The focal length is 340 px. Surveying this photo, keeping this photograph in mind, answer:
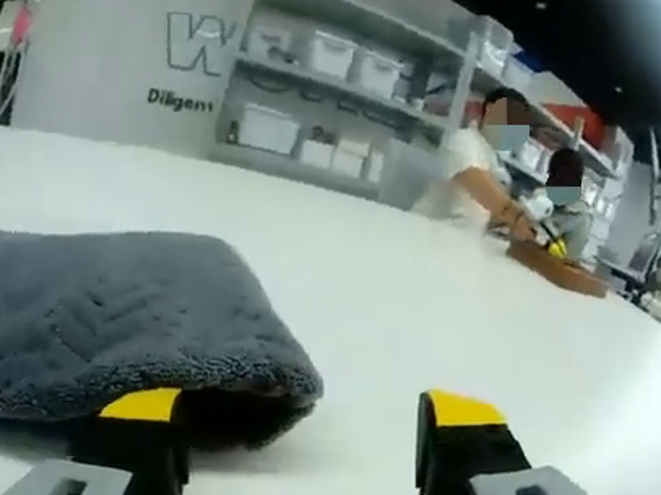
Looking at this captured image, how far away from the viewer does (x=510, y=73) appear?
2.31 m

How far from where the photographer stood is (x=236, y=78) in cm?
226.0

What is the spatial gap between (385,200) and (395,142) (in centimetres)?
28.5

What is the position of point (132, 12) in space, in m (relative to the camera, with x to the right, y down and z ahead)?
(-1.416, -1.756, 1.788)

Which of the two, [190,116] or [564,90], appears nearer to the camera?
[190,116]

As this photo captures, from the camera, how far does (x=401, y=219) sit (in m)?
0.93

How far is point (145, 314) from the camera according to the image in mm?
144

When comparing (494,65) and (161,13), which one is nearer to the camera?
(161,13)

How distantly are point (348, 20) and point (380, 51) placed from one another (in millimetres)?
466

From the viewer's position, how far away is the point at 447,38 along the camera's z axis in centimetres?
262.4

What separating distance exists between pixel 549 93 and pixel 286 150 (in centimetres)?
335.6

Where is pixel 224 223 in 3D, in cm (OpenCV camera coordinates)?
(-13.9, -3.2, 44.2)

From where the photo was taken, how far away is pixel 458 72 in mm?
2505

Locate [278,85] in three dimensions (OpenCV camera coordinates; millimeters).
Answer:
(-371, -1229, 2382)

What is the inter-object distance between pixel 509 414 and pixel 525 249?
85.1 cm

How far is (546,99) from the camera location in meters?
3.27

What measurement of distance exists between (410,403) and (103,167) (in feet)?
2.00

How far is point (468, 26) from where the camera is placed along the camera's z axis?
7.259 ft

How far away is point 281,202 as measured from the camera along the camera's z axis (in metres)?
0.67

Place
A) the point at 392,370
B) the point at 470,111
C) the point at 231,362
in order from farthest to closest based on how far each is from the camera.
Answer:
the point at 470,111, the point at 392,370, the point at 231,362

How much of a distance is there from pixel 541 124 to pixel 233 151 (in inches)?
112.96

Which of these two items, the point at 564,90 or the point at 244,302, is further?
the point at 564,90

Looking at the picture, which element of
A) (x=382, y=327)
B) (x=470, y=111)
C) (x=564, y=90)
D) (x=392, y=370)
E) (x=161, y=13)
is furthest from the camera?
(x=564, y=90)
